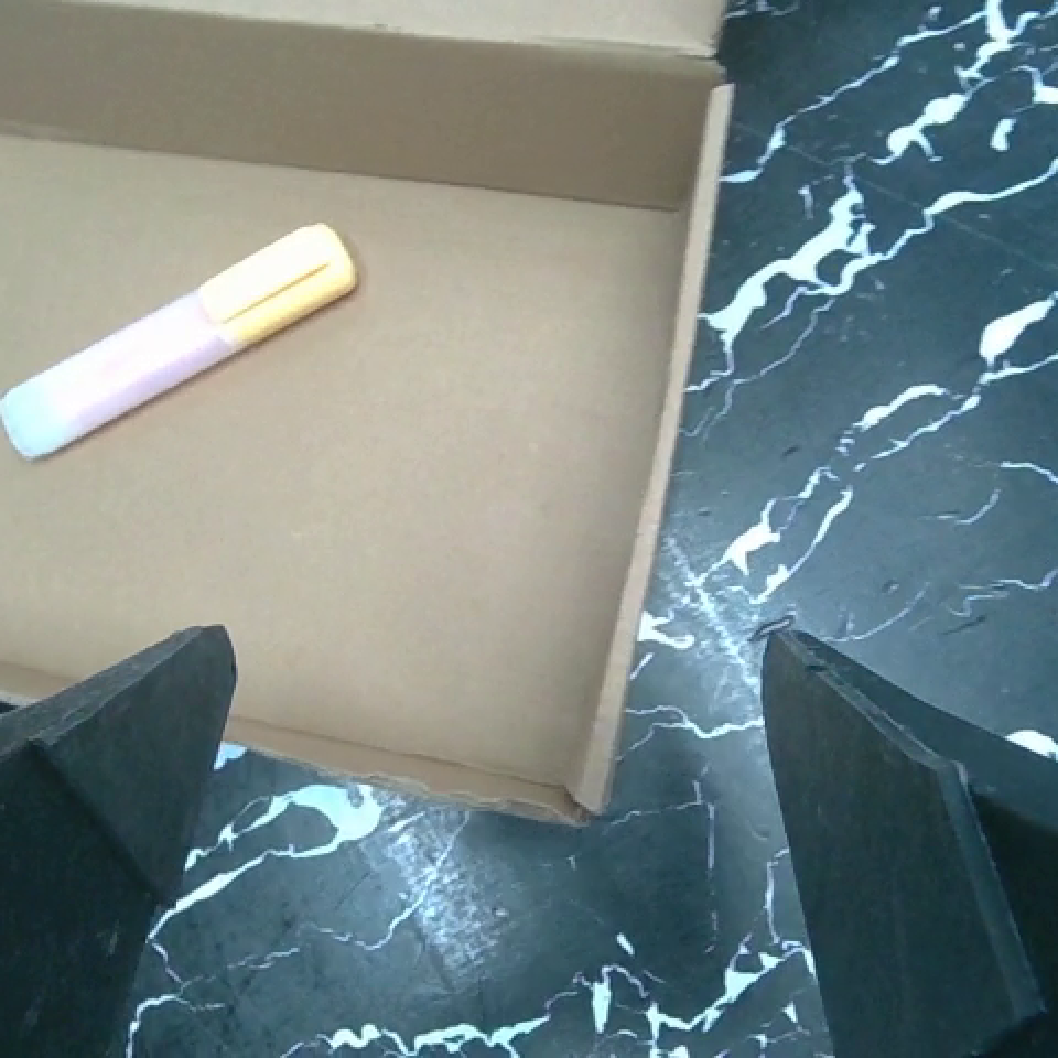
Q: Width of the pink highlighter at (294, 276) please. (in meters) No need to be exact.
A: about 0.02 m
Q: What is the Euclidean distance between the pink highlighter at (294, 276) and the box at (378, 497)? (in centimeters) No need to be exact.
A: about 7 cm
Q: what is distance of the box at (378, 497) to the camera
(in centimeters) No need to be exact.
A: about 29 cm
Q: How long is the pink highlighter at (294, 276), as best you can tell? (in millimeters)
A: about 120 mm
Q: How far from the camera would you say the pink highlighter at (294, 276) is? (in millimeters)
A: about 292 mm
